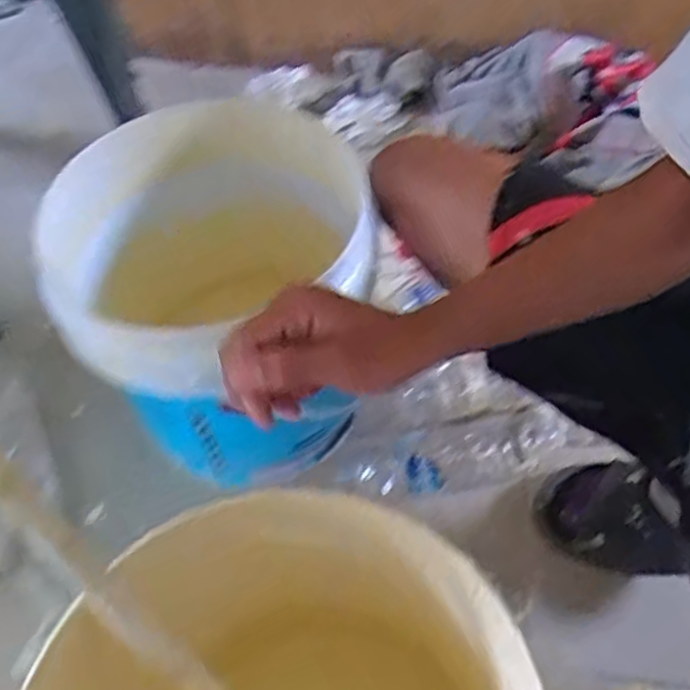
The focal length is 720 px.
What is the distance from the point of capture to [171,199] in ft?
2.58

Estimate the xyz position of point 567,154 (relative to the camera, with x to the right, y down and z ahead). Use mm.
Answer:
(303, -260, 987)

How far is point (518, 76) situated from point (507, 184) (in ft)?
1.83

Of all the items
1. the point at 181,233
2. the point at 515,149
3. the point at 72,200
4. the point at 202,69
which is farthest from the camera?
the point at 202,69

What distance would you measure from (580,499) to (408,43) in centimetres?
75.8

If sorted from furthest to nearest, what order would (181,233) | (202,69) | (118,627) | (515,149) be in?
(202,69) → (515,149) → (181,233) → (118,627)

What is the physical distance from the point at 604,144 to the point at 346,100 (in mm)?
398

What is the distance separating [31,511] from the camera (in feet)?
1.31

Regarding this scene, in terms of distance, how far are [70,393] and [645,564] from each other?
65.8 cm

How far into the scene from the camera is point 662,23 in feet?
3.29

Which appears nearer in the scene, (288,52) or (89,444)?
(89,444)

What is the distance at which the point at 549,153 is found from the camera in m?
1.00

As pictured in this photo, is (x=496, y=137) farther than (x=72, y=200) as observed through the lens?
Yes

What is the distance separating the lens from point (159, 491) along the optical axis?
812 millimetres

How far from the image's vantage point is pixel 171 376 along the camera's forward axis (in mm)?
557

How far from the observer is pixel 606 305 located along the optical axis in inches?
17.60

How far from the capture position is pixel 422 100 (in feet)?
3.74

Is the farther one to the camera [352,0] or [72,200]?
[352,0]

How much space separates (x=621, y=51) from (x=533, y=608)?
0.76 m

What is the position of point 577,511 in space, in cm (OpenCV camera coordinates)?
(22.9, 16.4, 71.3)

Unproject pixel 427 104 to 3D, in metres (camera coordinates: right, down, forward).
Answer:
(0.129, -0.377, 1.137)

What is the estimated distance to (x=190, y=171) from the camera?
0.78 meters

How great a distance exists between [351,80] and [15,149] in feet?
1.85
